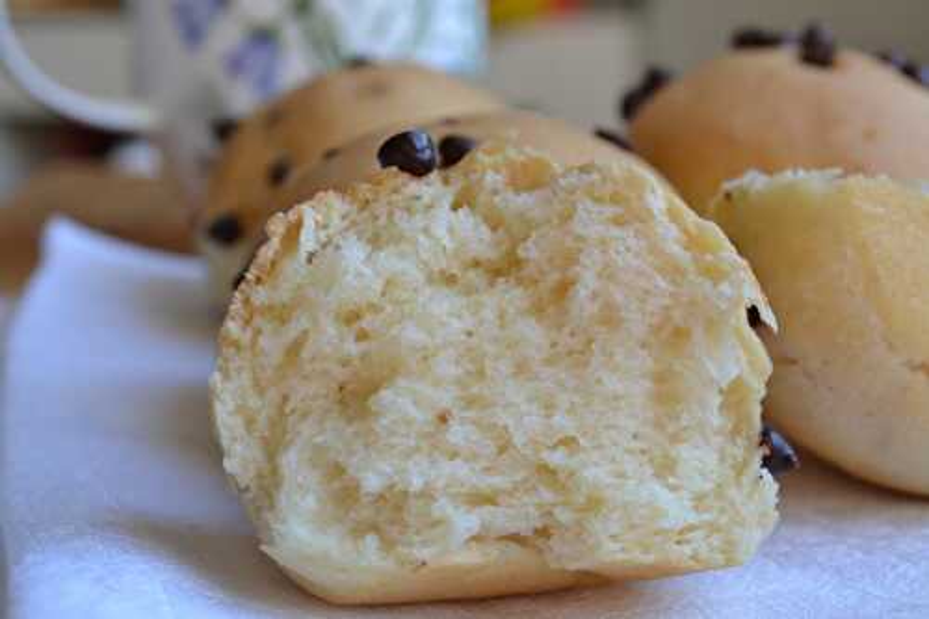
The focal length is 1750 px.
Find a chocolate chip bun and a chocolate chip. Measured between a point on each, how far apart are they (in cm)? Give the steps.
Chocolate chip bun: pixel (497, 383), depth ≈ 24.4 cm
Chocolate chip: pixel (409, 153), depth ≈ 24.7 cm
Gap in the image plane ≈ 3.5 cm
Depth gap = 24.7 - 24.4 = 0.3 cm
Total distance = sqrt(gap in the image plane^2 + depth gap^2) = sqrt(3.5^2 + 0.3^2) = 3.5 cm
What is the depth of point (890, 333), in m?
0.263
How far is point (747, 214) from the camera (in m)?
0.277
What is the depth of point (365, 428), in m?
0.242
